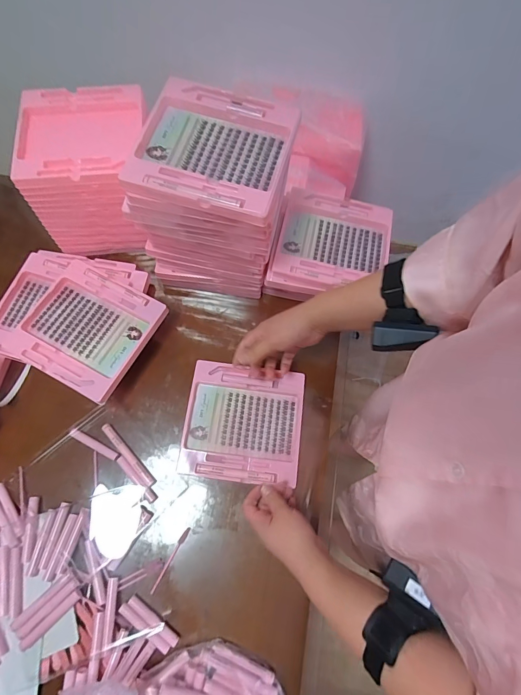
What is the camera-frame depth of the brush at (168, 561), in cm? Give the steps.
Edges: (189, 527), (149, 593)
Real size across the line of sight ≈ 11.4 cm
Size in the image = √((189 - 149)² + (593 - 527)²) = 77 px
Focal length ≈ 350 px
Distance = focal length × real size / size in the image = 350 × 11.4 / 77 = 51.8 cm
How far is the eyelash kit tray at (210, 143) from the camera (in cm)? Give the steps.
Edges: (139, 139), (286, 175)
Real size across the line of sight ≈ 20.0 cm
Size in the image = √((286 - 139)² + (175 - 139)²) = 151 px
Distance = focal length × real size / size in the image = 350 × 20.0 / 151 = 46.4 cm
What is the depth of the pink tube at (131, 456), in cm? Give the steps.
Edges: (103, 425), (152, 485)
Real size across the line of sight ≈ 12.5 cm
Size in the image = √((152 - 103)² + (485 - 425)²) = 77 px
Distance = focal length × real size / size in the image = 350 × 12.5 / 77 = 56.8 cm
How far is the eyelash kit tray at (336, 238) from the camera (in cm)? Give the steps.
Edges: (278, 240), (388, 260)
Real size across the line of sight ≈ 19.6 cm
Size in the image = √((388 - 278)² + (260 - 240)²) = 112 px
Distance = focal length × real size / size in the image = 350 × 19.6 / 112 = 61.3 cm
